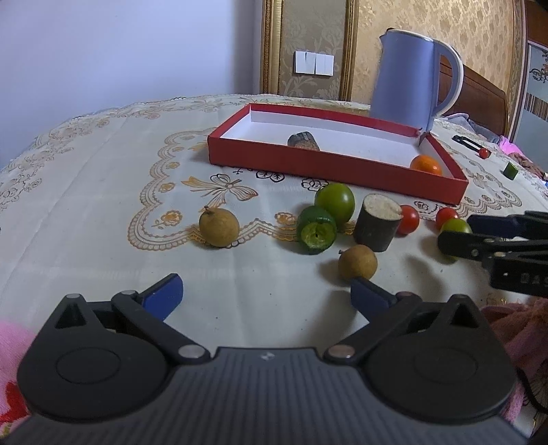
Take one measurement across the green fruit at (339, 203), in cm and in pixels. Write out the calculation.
Actual size ≈ 3.3 cm
Opposite edges: (322, 187), (352, 216)
Size in the image = √((352 - 322)² + (216 - 187)²) = 42 px
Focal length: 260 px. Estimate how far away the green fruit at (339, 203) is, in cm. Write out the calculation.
Distance = focal length × actual size / size in the image = 260 × 3.3 / 42 = 20.4 cm
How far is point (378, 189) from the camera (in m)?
0.260
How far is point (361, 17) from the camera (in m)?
0.811
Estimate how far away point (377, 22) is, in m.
0.841
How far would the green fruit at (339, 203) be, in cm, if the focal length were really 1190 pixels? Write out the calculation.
Distance = focal length × actual size / size in the image = 1190 × 3.3 / 42 = 93.5 cm
